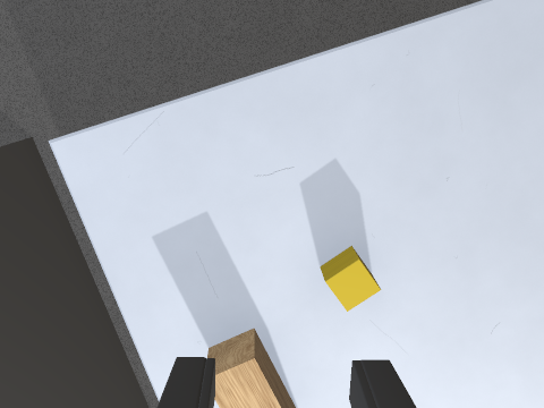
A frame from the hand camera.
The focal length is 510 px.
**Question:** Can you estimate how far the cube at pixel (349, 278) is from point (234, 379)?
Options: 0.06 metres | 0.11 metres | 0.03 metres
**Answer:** 0.11 metres

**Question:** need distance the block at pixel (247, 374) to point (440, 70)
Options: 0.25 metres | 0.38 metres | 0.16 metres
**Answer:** 0.25 metres

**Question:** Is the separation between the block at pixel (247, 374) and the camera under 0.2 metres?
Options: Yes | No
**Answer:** No

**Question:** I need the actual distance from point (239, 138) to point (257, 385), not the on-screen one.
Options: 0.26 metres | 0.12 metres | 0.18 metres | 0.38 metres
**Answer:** 0.18 metres

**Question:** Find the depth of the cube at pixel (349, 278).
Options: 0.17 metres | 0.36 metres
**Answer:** 0.36 metres

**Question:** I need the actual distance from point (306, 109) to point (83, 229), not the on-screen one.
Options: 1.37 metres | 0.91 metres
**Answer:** 0.91 metres

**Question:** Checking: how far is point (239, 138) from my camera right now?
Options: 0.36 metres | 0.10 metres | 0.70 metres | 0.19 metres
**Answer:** 0.36 metres

